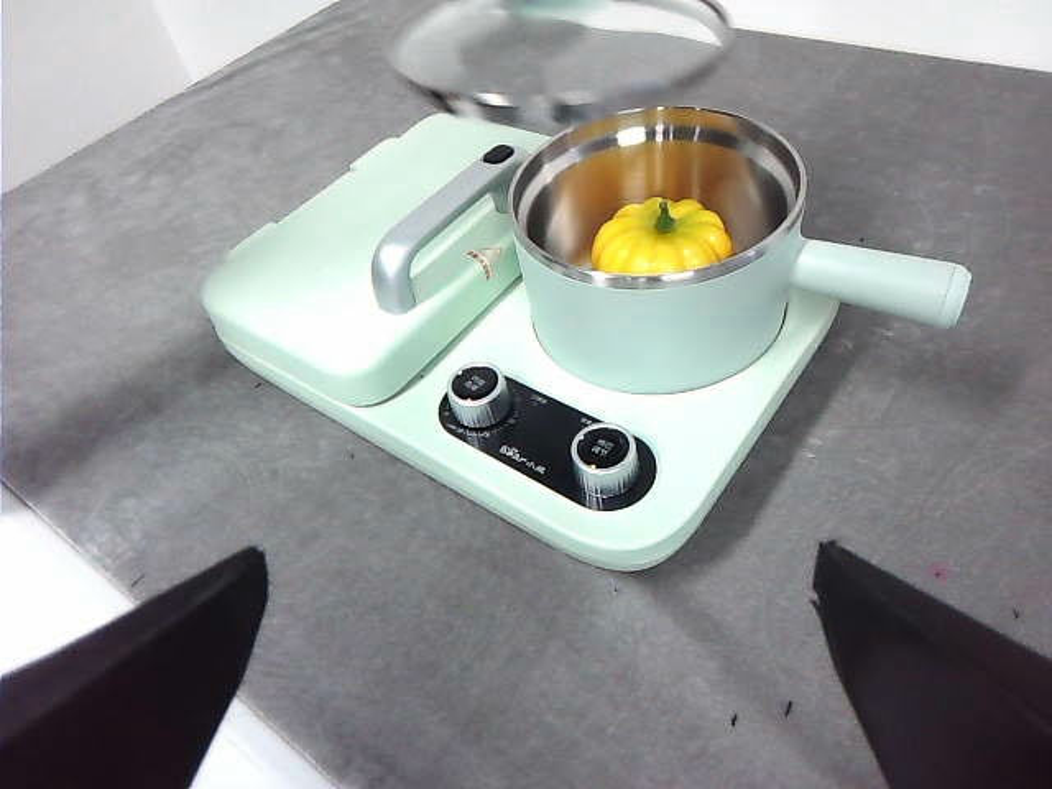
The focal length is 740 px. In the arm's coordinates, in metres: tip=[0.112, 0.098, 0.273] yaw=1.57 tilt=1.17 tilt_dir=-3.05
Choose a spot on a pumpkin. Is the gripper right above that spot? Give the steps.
Pumpkin: at (661, 235)
Where the gripper would land: below the picture
Error right in the picture ≈ 0.042 m
Error up in the picture ≈ 0.300 m
Picture right, in the arm's axes = (cos(yaw), sin(yaw)) = (cos(1.57), sin(1.57)) = (0.001, 1.000)
Picture up, in the arm's axes = (-sin(yaw), cos(yaw)) = (-1.000, 0.001)
Move = error right · picture right + error up · picture up = 0.042 · (0.001, 1.000) + 0.300 · (-1.000, 0.001) = (-0.300, 0.042) m
New position = tip + move = (0.112, 0.098) + (-0.300, 0.042) = (-0.188, 0.140) m
Distance to move = √((-0.300)² + 0.042²) = 0.303 m
Lined up (within 0.02 m)? 0.303 ≥ 0.02, so no
